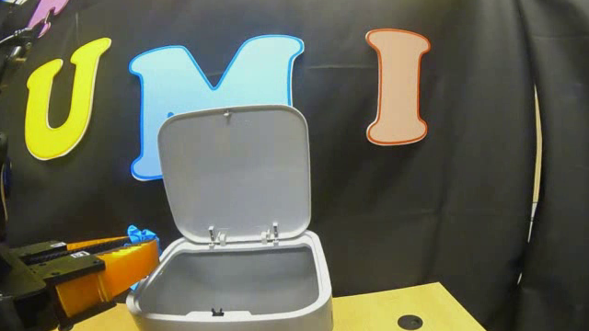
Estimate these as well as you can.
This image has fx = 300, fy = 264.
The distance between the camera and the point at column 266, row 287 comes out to 15.4 inches.
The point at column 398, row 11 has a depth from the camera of 21.4 inches.
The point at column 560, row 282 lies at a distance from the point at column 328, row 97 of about 26.7 inches.
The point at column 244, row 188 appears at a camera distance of 14.2 inches.
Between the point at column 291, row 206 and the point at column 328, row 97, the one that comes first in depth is the point at column 291, row 206.
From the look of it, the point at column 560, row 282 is 15.3 inches from the camera.
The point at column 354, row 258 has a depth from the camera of 23.7 inches.
